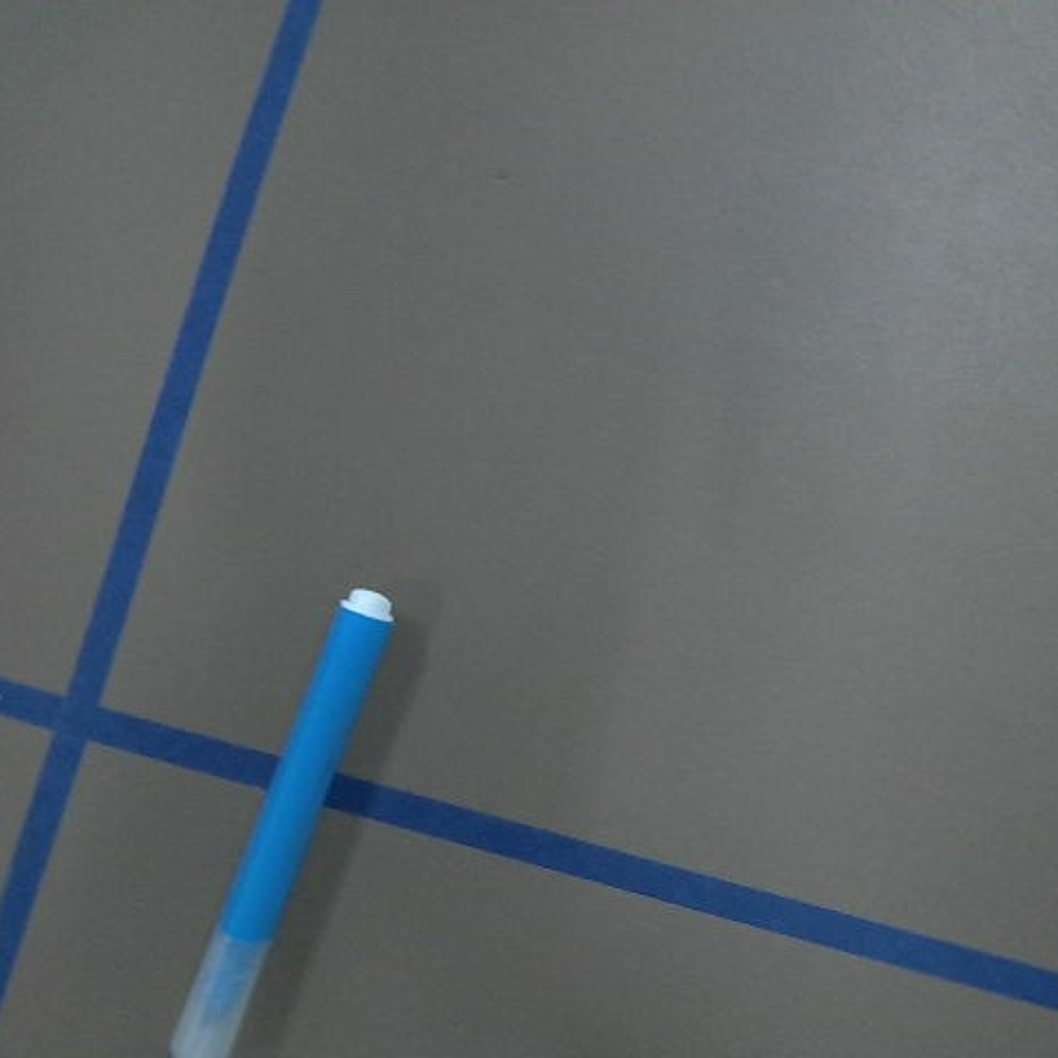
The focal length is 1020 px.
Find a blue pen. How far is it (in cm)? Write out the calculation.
Pixel: (210, 1019)
Edges: (258, 818), (310, 838)
Size in pixels = √((310 − 258)² + (838 − 818)²) = 56 px
Actual size ≈ 1.4 cm
Distance from the camera = focal length × actual size ÷ size in pixels = 1020 × 1.4 ÷ 56 = 25.5 cm
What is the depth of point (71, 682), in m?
0.285
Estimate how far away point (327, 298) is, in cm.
30.2
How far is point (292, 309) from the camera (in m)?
0.302
